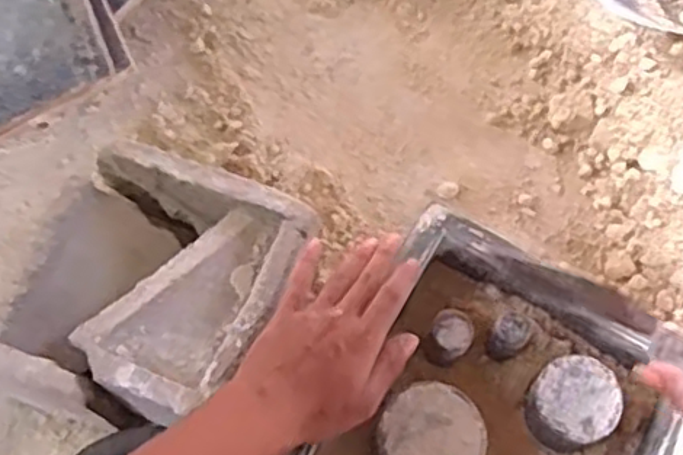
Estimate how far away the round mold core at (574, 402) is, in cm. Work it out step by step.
Endpoints: (523, 402), (624, 402)
Real span: about 7.4 cm
Apparent span = 624 - 523 = 101 px
Focal length: about 810 px
Distance = focal length * real span / apparent span = 810 * 7.4 / 101 = 59.3 cm
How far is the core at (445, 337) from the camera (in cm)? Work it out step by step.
Endpoints: (448, 308), (448, 366)
Real span: about 4.3 cm
Apparent span = 366 - 308 = 58 px
Distance = focal length * real span / apparent span = 810 * 4.3 / 58 = 60.1 cm
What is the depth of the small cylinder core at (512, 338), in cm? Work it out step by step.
Endpoints: (508, 310), (508, 359)
Real span: about 3.7 cm
Apparent span = 359 - 310 = 49 px
Distance = focal length * real span / apparent span = 810 * 3.7 / 49 = 61.2 cm
